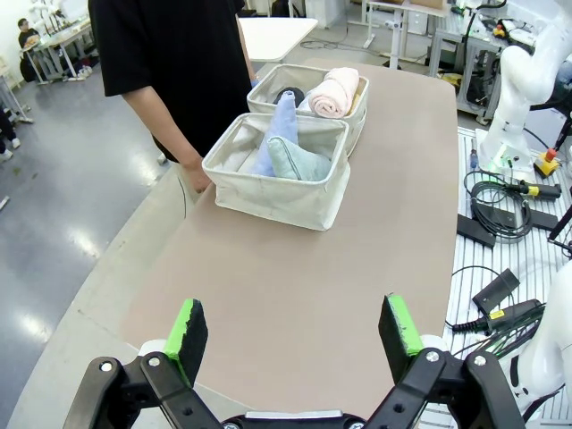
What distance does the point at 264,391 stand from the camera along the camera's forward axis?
496 mm

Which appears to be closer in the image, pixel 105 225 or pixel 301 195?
pixel 301 195

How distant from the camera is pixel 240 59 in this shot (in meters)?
0.861

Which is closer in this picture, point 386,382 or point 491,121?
point 386,382

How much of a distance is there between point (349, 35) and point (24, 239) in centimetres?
434.7

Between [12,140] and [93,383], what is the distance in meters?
4.413

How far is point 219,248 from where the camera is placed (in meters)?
0.679

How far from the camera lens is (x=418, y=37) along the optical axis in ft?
11.824

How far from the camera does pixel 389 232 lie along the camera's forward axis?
26.27 inches

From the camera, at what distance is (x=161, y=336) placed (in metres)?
0.567

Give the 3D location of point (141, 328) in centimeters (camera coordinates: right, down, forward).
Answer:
(-28.6, 21.9, 57.8)

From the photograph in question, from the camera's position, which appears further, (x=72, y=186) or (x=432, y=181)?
(x=72, y=186)

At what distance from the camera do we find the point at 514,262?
732 mm

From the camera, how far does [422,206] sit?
0.699 metres

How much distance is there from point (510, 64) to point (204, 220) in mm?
968

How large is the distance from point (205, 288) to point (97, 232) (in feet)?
5.748

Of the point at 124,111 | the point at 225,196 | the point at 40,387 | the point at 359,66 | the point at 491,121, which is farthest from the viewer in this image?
the point at 124,111

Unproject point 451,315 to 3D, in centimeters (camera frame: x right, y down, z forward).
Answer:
(39.7, 23.2, 67.6)

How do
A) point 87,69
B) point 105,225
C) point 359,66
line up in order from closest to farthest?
1. point 359,66
2. point 105,225
3. point 87,69

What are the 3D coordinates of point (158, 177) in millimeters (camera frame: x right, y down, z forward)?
(-920, -300, 2227)

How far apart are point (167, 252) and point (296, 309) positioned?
31.3 centimetres

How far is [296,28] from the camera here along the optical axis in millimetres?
1471

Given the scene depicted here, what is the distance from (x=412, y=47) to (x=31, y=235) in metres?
4.451
